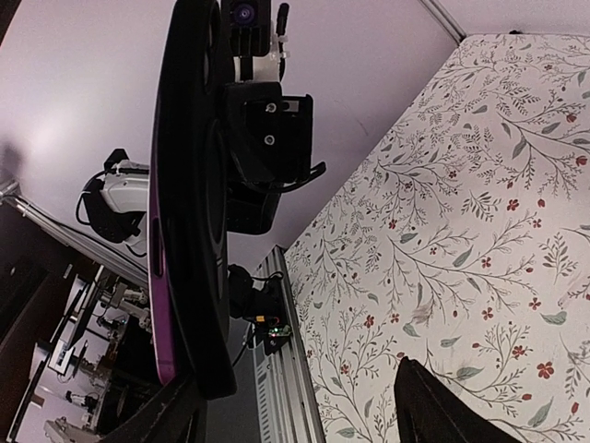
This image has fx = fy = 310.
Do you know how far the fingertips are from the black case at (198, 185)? Looks like 69 millimeters.
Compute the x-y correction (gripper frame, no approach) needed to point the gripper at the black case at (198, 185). The gripper should go 28 millimeters to the left and 60 millimeters up.
